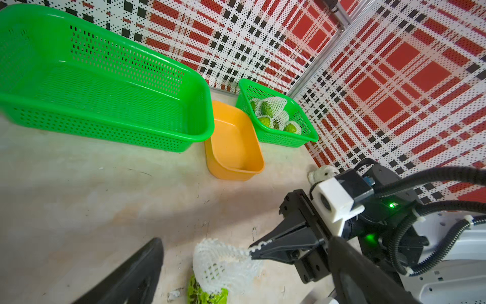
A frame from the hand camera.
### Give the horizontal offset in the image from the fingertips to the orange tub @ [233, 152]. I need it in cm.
3.7 centimeters to the left.

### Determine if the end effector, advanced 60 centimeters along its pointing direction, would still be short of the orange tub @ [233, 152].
No.

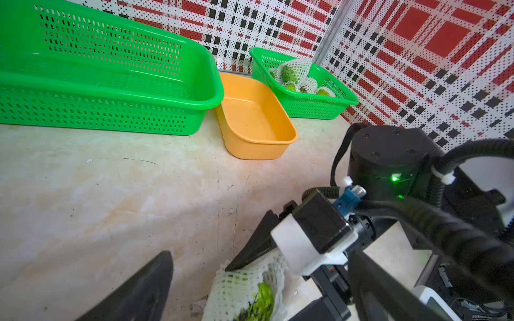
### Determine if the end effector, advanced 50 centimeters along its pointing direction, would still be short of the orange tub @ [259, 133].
No.

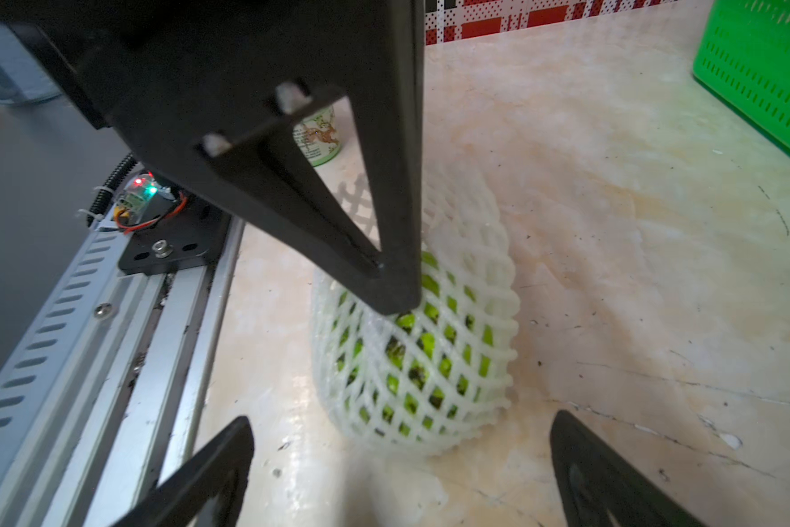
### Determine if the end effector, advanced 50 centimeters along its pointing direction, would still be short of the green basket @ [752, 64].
No.

